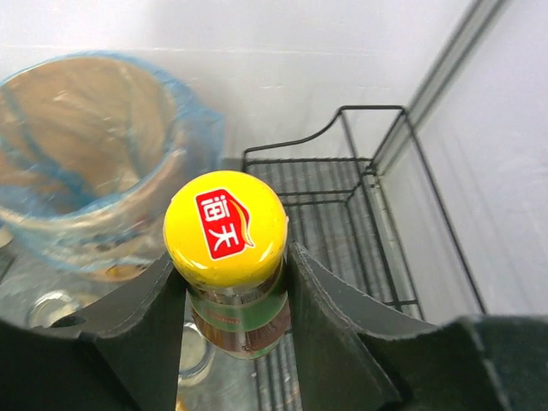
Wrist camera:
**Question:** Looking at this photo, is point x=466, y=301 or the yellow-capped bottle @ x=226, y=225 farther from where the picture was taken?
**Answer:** Point x=466, y=301.

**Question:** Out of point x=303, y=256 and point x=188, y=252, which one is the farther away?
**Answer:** Point x=303, y=256.

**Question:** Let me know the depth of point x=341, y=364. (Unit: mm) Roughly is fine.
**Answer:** 73 mm.

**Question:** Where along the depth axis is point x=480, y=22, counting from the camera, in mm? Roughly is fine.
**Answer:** 478 mm.

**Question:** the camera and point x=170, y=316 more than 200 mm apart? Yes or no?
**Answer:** No.

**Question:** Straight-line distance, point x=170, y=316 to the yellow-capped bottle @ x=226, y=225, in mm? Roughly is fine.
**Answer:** 35 mm.

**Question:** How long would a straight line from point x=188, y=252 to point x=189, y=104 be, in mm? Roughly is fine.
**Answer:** 358 mm.

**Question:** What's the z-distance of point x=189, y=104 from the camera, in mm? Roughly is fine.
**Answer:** 422 mm.

